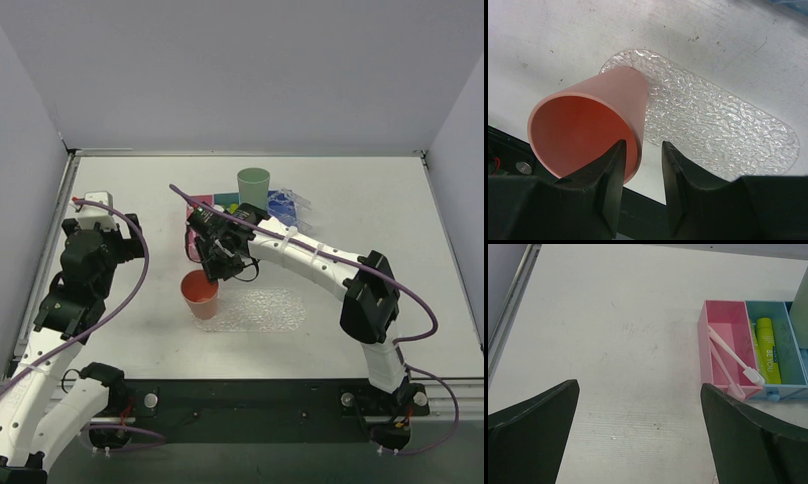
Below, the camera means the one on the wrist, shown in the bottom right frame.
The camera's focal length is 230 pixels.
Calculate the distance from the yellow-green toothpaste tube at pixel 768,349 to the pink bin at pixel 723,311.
4.2 in
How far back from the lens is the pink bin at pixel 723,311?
17.0 in
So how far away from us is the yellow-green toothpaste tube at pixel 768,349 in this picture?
16.5 in
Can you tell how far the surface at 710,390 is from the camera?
5.0 in
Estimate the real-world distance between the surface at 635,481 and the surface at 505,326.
15.4 in
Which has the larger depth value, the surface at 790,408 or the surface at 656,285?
the surface at 656,285
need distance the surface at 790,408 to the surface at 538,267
23.4 in
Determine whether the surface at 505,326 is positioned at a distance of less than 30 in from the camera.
yep
